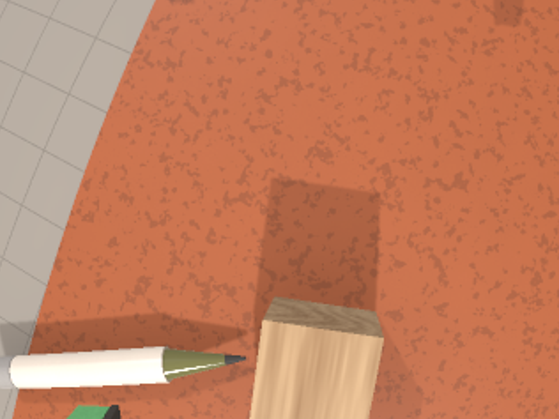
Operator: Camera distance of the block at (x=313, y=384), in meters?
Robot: It's roughly 0.166 meters from the lens.
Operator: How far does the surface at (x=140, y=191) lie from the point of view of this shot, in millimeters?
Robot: Its depth is about 205 millimeters.
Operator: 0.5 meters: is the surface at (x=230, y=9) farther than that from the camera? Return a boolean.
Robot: False
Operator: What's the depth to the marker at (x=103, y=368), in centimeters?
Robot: Estimated at 19.6 centimeters.
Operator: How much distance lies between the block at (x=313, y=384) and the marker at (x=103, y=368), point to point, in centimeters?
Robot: Somewhere around 8.3 centimeters.
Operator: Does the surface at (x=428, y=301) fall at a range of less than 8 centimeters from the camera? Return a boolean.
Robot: False
